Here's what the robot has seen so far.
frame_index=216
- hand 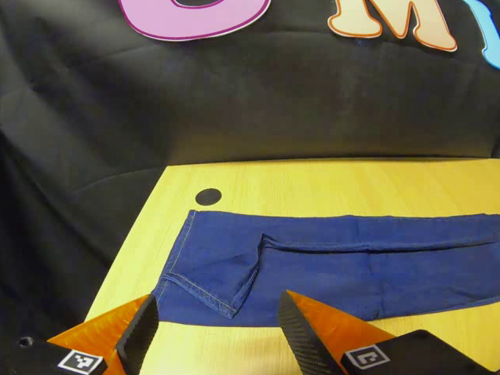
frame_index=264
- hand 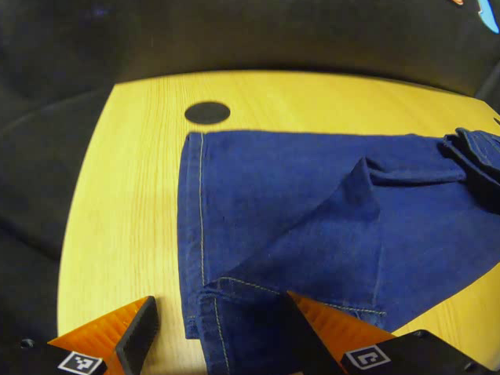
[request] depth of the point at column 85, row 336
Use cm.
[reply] The point at column 85, row 336 has a depth from the camera of 7.0 centimeters.
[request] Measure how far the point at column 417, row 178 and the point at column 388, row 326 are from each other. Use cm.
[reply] The Euclidean distance from the point at column 417, row 178 to the point at column 388, row 326 measures 16.3 centimeters.
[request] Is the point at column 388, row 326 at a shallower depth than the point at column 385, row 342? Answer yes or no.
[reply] no
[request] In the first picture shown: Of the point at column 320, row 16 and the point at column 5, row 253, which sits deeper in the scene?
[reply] Comparing the point at column 320, row 16 with the point at column 5, row 253, the object at greater depth is the point at column 5, row 253.
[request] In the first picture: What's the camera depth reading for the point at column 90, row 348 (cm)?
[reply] Looking through the camera, the point at column 90, row 348 is about 6.1 centimeters away.
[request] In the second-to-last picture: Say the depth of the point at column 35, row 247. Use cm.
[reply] The estimated depth of the point at column 35, row 247 from the camera is 50.6 centimeters.
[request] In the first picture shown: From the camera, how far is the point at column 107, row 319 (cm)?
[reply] The depth at the point at column 107, row 319 is 8.7 centimeters.
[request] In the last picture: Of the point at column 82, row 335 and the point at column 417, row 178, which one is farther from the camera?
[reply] Comparing the point at column 417, row 178 with the point at column 82, row 335, the object at greater depth is the point at column 417, row 178.
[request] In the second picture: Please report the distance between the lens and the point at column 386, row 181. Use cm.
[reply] The point at column 386, row 181 sits 21.3 centimeters from the camera.
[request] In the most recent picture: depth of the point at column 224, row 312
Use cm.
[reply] Looking through the camera, the point at column 224, row 312 is about 14.0 centimeters away.
